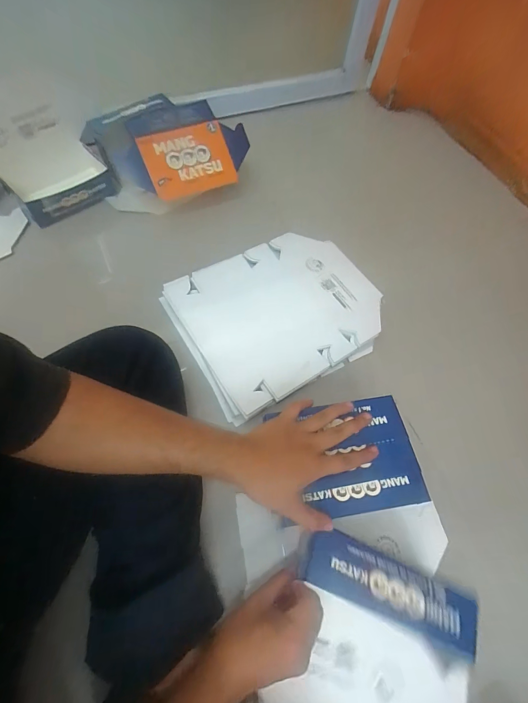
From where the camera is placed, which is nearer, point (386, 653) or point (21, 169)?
point (386, 653)

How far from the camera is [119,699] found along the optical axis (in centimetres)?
32.9

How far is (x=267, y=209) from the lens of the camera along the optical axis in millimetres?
776

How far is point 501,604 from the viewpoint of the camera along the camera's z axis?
45.8 centimetres

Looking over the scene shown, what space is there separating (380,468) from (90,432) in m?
0.320

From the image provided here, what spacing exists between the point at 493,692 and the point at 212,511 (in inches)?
16.14

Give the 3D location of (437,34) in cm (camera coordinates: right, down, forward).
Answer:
(41.6, -76.2, 77.7)

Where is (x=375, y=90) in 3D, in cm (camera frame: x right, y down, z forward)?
(31.0, -72.4, 89.5)

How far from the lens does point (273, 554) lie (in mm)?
430

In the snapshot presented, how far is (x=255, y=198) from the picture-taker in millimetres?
746

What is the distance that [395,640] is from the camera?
1.309 ft

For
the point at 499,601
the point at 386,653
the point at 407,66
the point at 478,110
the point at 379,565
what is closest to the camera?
the point at 379,565

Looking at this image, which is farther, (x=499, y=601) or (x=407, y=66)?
(x=407, y=66)

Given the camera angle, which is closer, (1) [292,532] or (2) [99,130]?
(1) [292,532]

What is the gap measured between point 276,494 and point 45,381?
25.3cm

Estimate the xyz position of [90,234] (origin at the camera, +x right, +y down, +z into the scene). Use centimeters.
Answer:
(-37.4, -25.2, 69.8)

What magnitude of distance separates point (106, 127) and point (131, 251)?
0.231 m

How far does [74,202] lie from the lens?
2.193 ft

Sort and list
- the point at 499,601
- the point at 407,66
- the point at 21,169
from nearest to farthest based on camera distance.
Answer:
the point at 499,601 → the point at 21,169 → the point at 407,66

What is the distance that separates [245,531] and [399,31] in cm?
109.9

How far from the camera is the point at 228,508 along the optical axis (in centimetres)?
43.2

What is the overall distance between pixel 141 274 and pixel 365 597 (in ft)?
2.277

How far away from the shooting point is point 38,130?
61.1 centimetres
